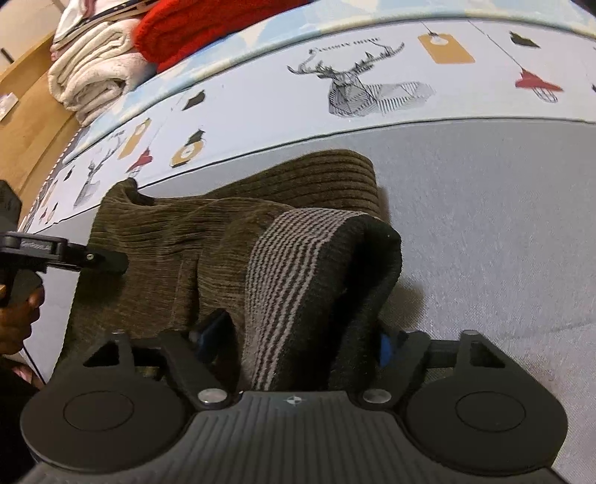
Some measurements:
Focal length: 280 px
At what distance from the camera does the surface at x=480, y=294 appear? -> Approx. 14.5 cm.
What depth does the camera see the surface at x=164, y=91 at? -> Approx. 57.6 cm.
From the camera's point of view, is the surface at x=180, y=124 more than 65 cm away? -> No.
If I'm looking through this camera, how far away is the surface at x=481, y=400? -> Approx. 4.8 cm.
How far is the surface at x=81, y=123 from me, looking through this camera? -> Approx. 94.4 cm.
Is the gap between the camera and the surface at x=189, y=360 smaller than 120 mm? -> Yes.
